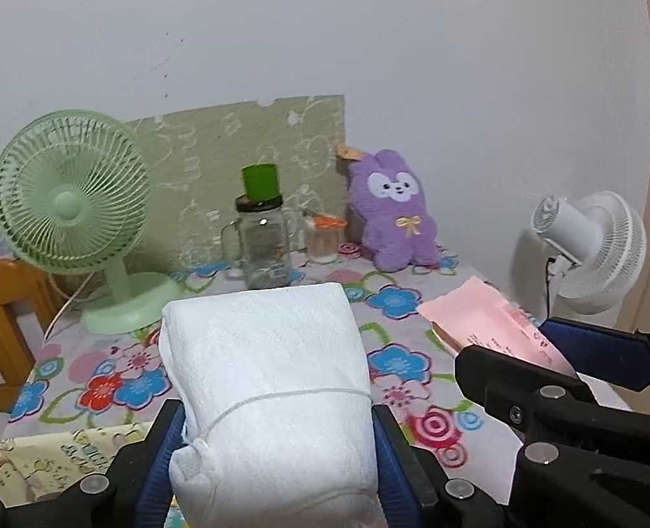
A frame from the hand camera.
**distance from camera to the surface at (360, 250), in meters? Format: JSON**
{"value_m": 0.727}

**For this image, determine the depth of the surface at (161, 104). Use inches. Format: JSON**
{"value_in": 22.6}

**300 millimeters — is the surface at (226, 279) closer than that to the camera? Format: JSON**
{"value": false}

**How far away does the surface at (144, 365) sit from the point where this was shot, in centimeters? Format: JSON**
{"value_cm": 44.1}

